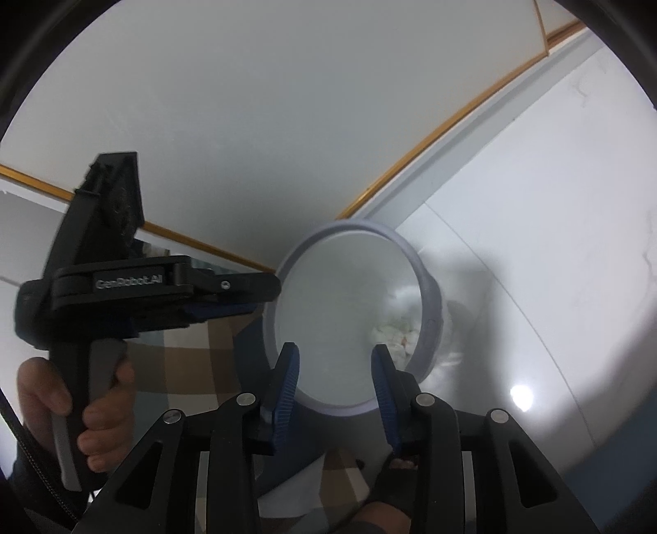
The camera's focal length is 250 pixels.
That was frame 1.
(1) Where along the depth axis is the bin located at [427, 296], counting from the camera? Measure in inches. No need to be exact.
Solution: about 8 in
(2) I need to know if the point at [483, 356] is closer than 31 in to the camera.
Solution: yep
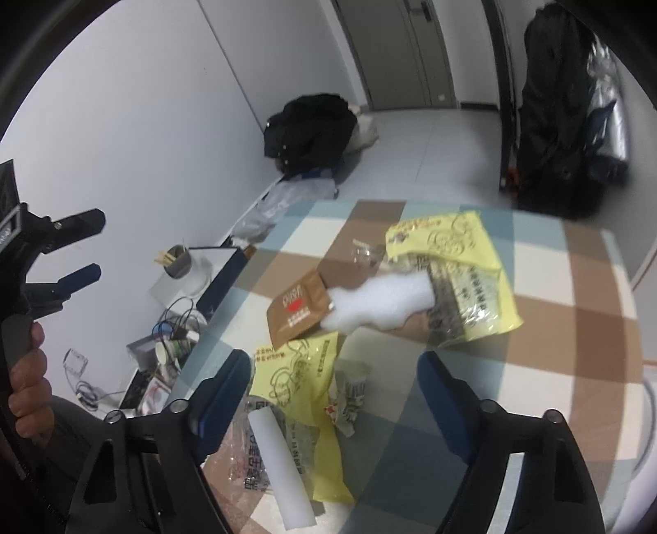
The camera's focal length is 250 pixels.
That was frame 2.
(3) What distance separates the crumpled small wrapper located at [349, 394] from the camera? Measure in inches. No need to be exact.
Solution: about 6 in
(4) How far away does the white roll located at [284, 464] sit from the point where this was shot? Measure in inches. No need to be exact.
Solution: about 5 in
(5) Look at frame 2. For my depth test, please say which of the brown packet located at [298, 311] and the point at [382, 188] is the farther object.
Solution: the point at [382, 188]
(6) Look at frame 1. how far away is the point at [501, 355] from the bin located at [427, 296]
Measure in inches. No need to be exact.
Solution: about 9 in
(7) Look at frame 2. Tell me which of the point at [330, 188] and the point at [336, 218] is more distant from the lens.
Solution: the point at [330, 188]
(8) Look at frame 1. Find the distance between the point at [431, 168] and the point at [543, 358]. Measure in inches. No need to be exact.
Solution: about 14 in
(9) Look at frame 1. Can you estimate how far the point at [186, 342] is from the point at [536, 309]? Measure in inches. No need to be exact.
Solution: about 20 in
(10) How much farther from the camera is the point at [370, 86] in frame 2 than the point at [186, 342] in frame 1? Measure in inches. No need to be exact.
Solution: 60 in
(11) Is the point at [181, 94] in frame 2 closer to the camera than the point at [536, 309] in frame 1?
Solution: nope
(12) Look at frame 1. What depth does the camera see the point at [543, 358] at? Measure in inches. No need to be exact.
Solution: about 11 in
